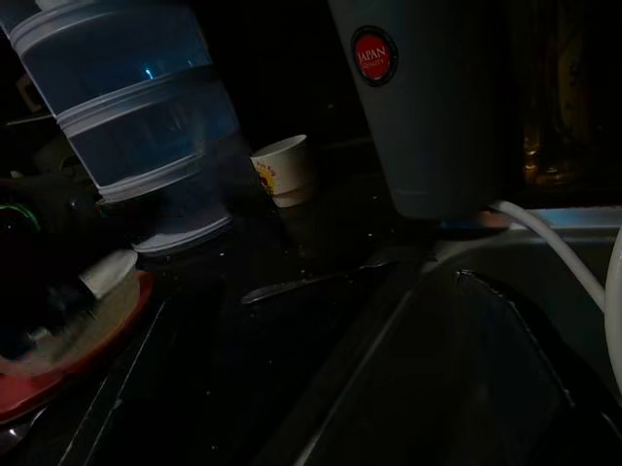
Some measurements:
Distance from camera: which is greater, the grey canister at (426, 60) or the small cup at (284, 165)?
small cup
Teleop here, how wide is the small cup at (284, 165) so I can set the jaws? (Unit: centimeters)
7.4
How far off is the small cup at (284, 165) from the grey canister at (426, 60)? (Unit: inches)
10.1
